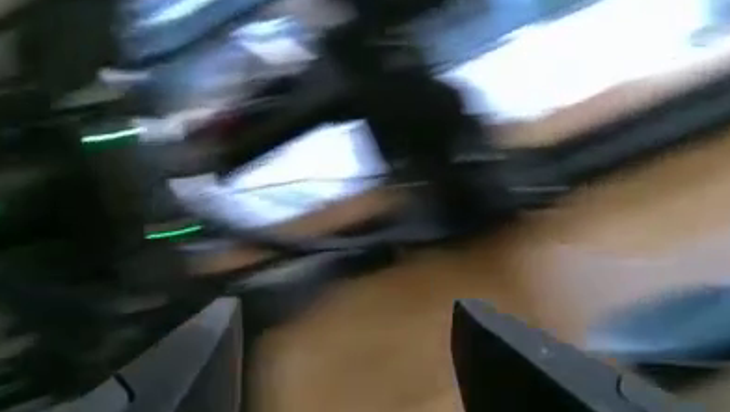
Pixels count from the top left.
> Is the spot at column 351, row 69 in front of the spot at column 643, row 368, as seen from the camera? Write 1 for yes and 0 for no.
0
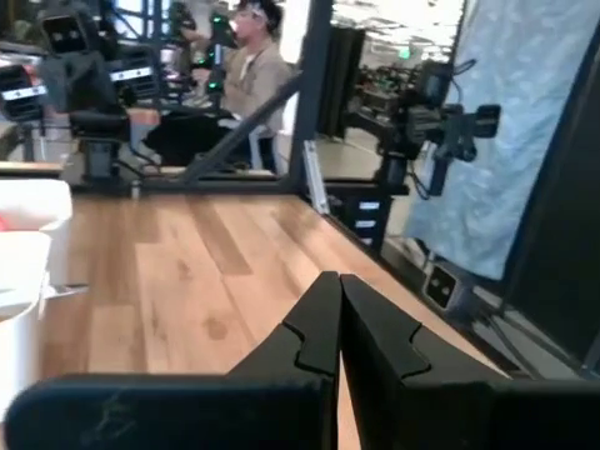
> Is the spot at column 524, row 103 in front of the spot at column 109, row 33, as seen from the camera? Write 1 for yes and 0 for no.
0
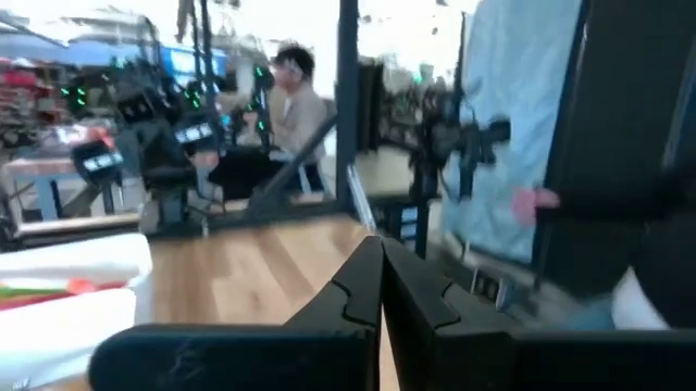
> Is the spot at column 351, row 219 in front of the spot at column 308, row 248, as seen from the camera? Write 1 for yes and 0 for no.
0
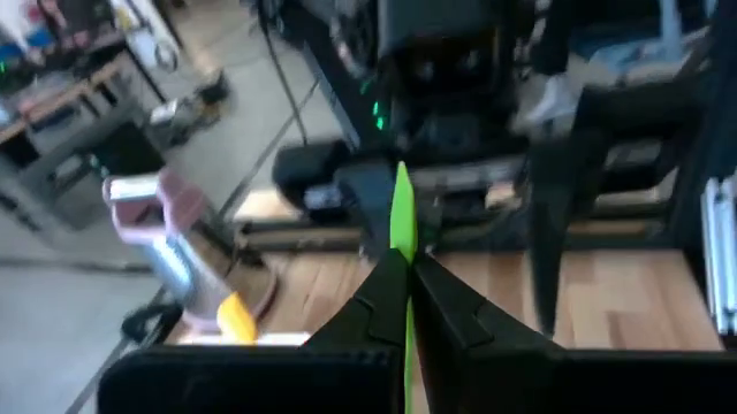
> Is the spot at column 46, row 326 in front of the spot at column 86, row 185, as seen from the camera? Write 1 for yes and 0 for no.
1
